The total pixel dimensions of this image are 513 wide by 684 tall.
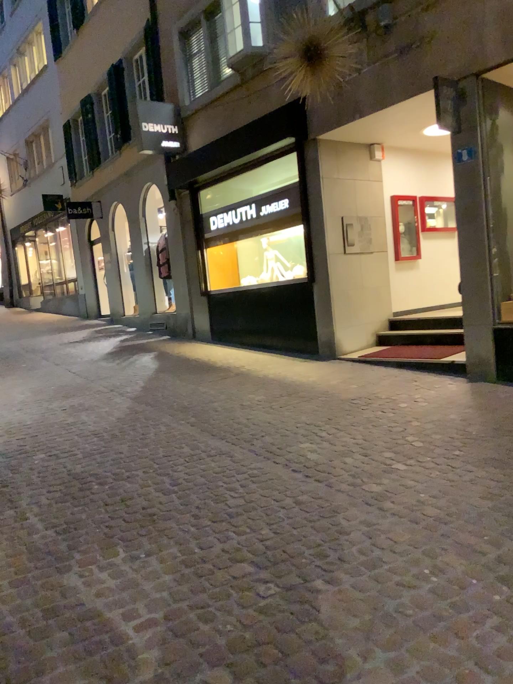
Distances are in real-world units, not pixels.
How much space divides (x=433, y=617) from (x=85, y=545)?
67.6 inches

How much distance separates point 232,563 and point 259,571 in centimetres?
15

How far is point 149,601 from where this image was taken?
94.3 inches

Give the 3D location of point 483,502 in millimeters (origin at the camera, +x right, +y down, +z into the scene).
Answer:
(1286, 945, 3180)

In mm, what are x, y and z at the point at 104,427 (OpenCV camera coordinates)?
(-1330, 819, 4969)

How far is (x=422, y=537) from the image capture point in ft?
9.34

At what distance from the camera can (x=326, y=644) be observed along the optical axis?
6.86 ft

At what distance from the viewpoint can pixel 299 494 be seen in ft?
11.3

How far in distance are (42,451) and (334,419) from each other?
7.84 feet

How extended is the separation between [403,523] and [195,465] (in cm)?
158

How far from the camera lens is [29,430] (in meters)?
4.98

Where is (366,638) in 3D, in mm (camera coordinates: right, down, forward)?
(414, 1136, 2109)

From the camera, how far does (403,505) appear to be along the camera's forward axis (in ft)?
10.5

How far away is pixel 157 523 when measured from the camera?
10.2 feet

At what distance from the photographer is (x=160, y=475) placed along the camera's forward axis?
3.83 meters

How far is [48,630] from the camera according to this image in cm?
222
